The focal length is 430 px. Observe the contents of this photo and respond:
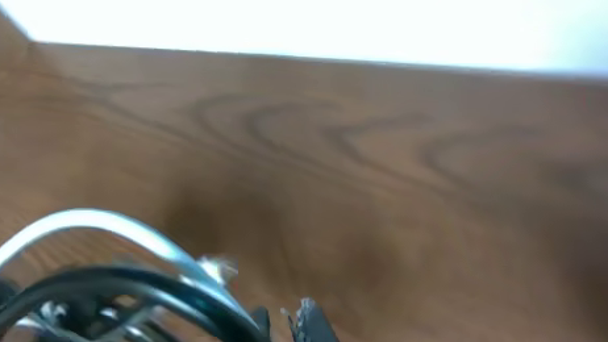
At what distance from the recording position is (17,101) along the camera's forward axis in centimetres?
69.8

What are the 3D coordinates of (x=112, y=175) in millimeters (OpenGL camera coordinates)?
(-237, -6, -513)

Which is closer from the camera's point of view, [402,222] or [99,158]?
[402,222]

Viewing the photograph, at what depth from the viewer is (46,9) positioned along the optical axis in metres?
0.697

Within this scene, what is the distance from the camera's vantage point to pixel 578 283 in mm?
299

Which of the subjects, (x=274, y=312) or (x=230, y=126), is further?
(x=230, y=126)

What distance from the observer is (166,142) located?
0.515 metres

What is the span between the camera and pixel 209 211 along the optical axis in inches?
17.04

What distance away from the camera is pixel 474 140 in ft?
1.276

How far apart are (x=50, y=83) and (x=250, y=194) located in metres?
0.488

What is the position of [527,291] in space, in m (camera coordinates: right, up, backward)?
(0.156, -0.085, -0.305)

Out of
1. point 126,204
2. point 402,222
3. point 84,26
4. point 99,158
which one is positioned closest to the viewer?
point 402,222

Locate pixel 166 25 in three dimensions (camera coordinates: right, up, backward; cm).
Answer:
(-19.2, 20.2, -59.2)

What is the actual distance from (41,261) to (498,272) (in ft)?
1.535

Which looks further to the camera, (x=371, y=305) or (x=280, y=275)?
(x=280, y=275)

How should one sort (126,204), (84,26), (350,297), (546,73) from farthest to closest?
(84,26) → (126,204) → (546,73) → (350,297)

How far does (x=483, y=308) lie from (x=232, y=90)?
14.66 inches

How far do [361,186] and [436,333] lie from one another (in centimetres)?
14.3

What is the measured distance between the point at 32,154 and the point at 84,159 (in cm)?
11.6

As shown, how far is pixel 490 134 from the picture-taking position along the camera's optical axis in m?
0.388

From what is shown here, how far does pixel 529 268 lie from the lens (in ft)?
1.027

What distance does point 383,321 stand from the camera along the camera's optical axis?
32.0cm

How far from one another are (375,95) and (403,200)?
132 millimetres
